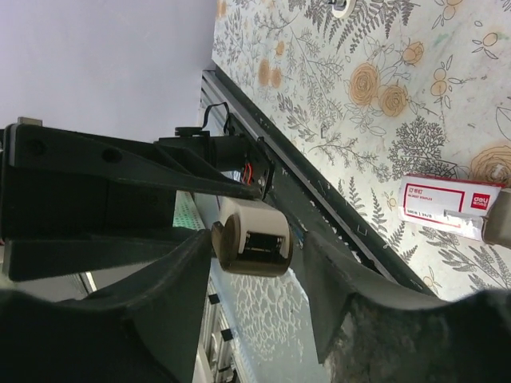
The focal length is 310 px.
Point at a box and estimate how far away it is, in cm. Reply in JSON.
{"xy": [455, 207], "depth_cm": 21.3}
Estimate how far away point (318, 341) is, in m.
0.110
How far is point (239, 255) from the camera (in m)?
0.131
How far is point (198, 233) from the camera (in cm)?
13.2
